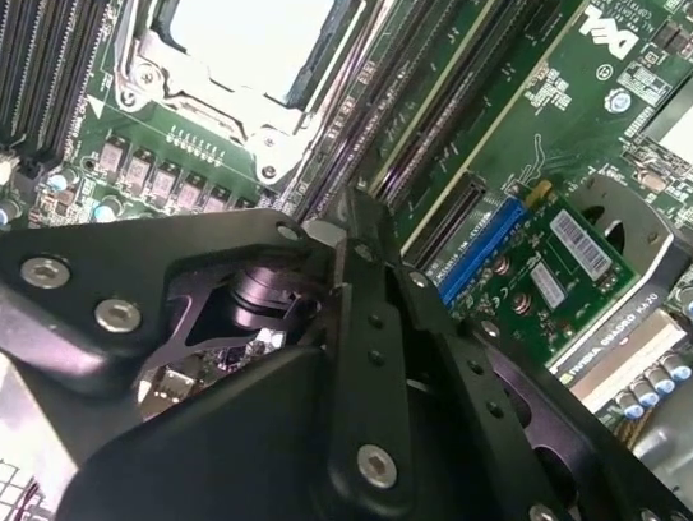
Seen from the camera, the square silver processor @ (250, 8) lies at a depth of 15.3 centimeters.
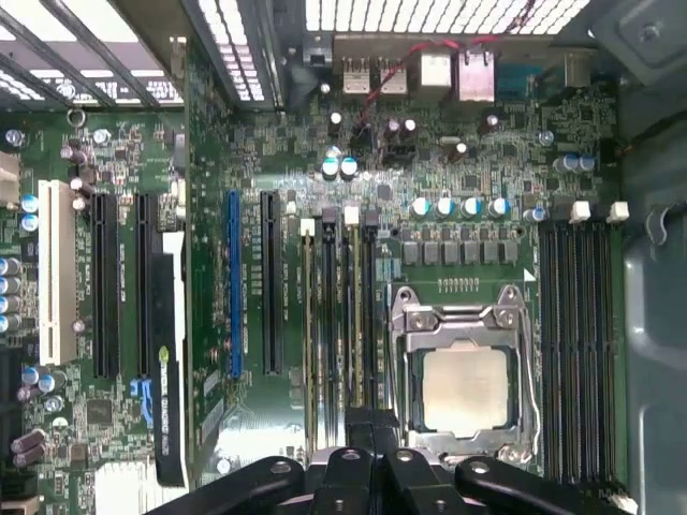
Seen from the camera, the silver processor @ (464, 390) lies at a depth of 21.3 centimeters.
